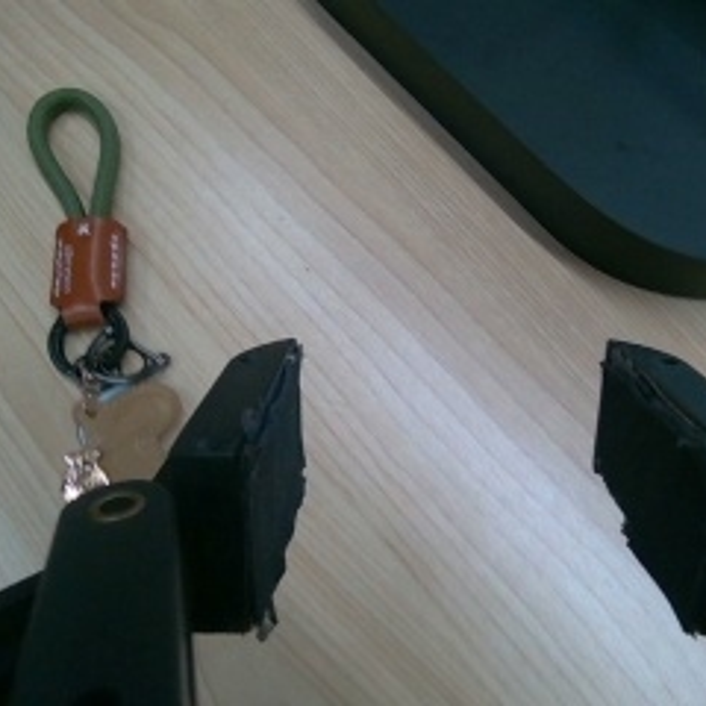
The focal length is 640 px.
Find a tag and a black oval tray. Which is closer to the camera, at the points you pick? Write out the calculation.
Tag: pixel (92, 239), depth ≈ 22.4 cm
Black oval tray: pixel (692, 127), depth ≈ 26.2 cm
Compare the depths: 22.4 < 26.2
Closer to the camera: tag
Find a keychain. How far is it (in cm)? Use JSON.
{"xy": [125, 413], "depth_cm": 21.1}
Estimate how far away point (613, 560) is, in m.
0.21
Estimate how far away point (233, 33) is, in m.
0.27
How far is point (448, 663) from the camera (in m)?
0.19
